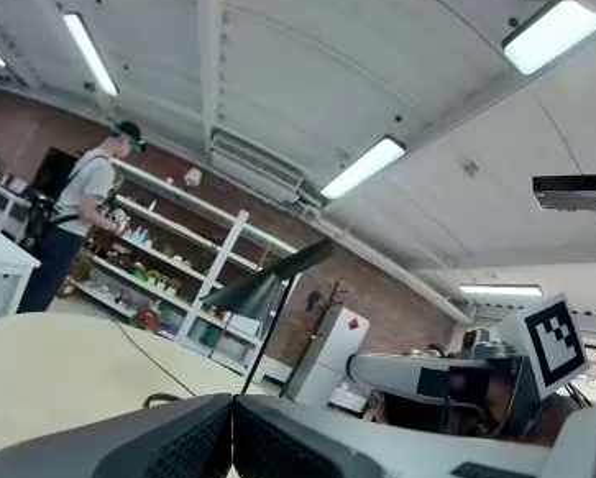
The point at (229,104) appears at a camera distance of 268 centimetres.
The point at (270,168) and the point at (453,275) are 322 centimetres apart.
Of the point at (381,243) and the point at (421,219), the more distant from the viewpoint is the point at (381,243).
